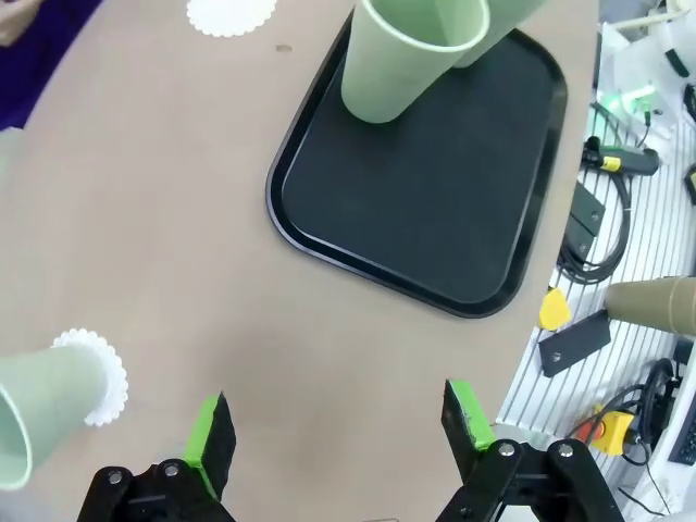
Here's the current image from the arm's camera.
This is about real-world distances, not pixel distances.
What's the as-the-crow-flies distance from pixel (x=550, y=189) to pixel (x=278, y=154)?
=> The distance of pixel (x=550, y=189) from pixel (x=278, y=154) is about 291 millimeters.
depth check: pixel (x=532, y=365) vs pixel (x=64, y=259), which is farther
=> For pixel (x=532, y=365) versus pixel (x=64, y=259), the deeper object is pixel (x=532, y=365).
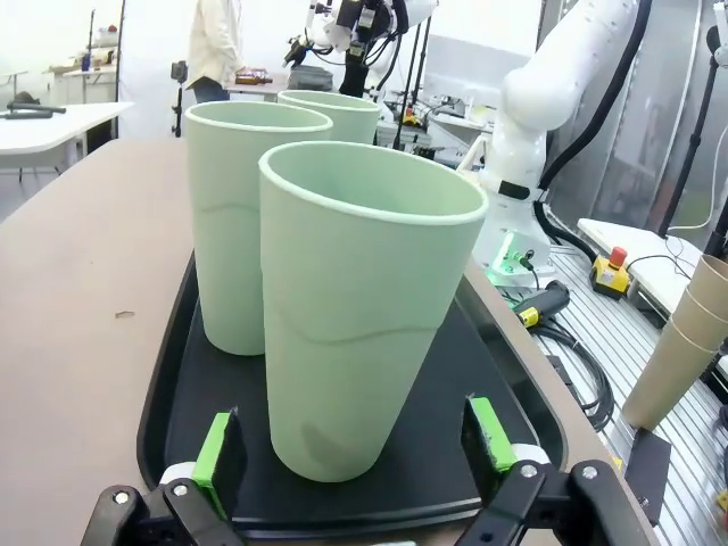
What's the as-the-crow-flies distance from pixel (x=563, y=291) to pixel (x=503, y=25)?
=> The distance of pixel (x=563, y=291) from pixel (x=503, y=25) is about 3156 millimeters.
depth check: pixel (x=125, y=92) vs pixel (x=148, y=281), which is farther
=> For pixel (x=125, y=92) versus pixel (x=148, y=281), the deeper object is pixel (x=125, y=92).
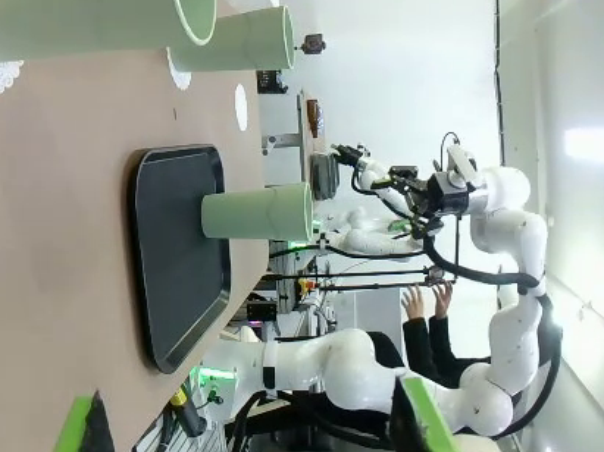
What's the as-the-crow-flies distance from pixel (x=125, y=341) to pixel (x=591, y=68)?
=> The distance of pixel (x=125, y=341) from pixel (x=591, y=68) is about 3322 millimeters.
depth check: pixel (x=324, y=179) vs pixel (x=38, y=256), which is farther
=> For pixel (x=324, y=179) versus pixel (x=38, y=256), the deeper object is pixel (x=324, y=179).
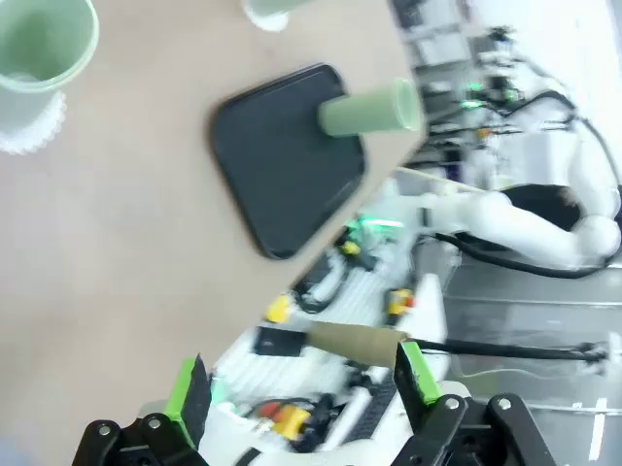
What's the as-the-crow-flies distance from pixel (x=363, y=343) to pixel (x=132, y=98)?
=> The distance of pixel (x=363, y=343) from pixel (x=132, y=98) is about 626 millimeters.
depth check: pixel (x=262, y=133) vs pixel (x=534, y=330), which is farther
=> For pixel (x=262, y=133) versus pixel (x=534, y=330), the deeper object is pixel (x=534, y=330).
